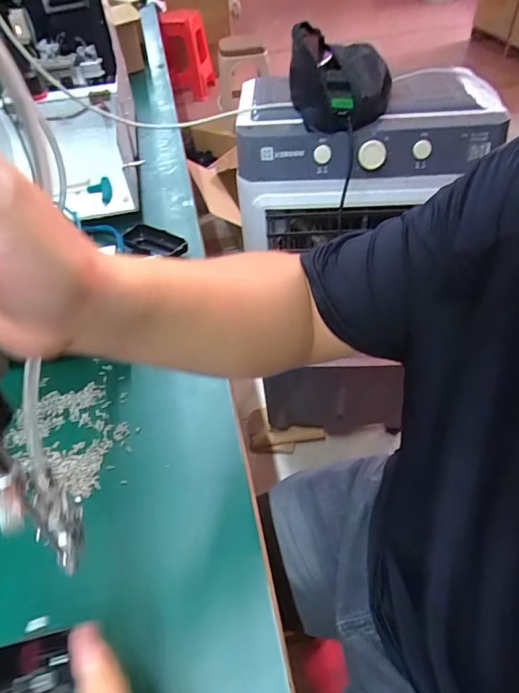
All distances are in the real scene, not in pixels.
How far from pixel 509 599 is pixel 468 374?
16.1 cm

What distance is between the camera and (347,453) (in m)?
1.235

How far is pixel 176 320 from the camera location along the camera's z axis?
0.815 feet

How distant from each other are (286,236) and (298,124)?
0.579 feet

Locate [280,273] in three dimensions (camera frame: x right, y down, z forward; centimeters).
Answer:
(1.7, -5.9, 35.7)

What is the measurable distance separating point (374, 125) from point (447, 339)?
485 millimetres

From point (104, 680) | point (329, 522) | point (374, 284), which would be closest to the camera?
point (104, 680)

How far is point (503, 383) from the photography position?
284 millimetres

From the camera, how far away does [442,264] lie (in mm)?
298

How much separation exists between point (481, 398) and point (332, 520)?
0.987ft

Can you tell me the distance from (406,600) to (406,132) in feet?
1.963

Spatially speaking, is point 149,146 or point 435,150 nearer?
point 435,150

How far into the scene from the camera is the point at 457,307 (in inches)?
11.50

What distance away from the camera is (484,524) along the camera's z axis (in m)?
0.318

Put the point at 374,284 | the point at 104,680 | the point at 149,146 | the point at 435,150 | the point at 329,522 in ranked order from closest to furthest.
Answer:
the point at 104,680
the point at 374,284
the point at 329,522
the point at 435,150
the point at 149,146

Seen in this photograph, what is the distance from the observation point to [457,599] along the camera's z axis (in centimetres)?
35.1

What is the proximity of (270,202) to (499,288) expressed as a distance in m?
0.493

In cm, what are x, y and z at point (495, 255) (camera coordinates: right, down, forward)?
(14.6, -5.6, 27.2)

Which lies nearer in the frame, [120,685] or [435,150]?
[120,685]

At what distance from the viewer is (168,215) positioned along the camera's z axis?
2.557 feet

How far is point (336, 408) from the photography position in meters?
1.142

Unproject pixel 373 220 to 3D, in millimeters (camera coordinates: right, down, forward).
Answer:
(186, -206, 718)

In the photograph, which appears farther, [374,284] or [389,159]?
[389,159]
